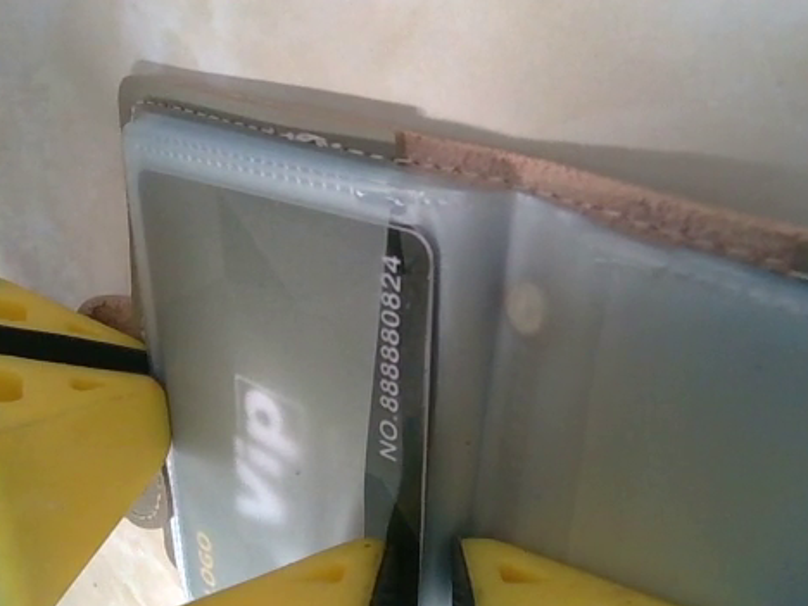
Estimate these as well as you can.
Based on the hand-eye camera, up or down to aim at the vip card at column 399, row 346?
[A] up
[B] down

A

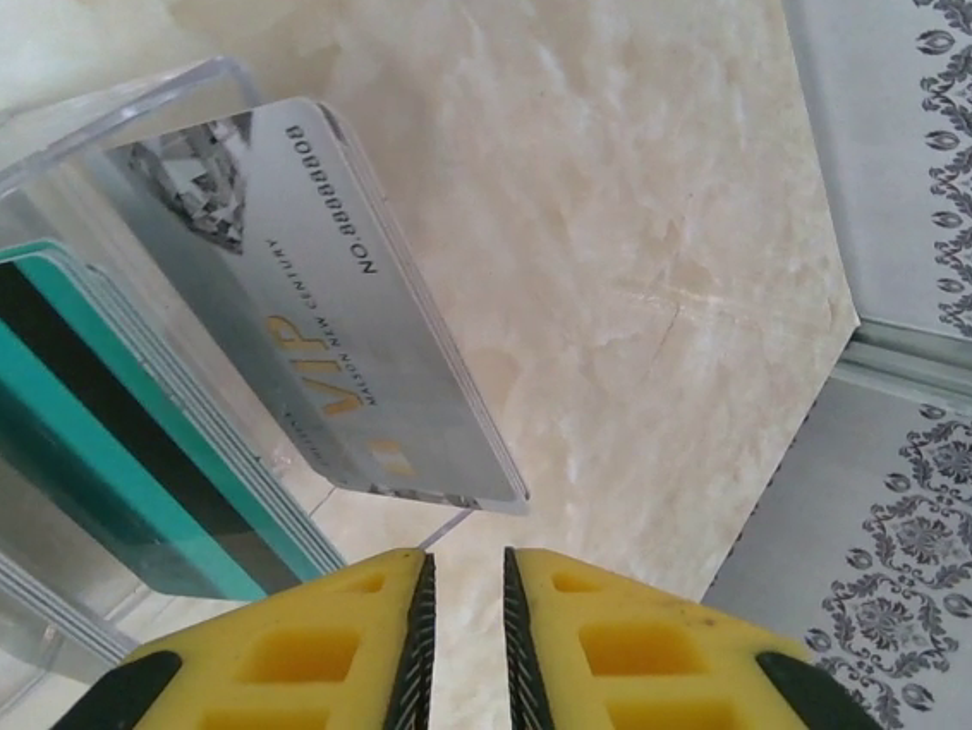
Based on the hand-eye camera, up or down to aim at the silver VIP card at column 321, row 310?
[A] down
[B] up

B

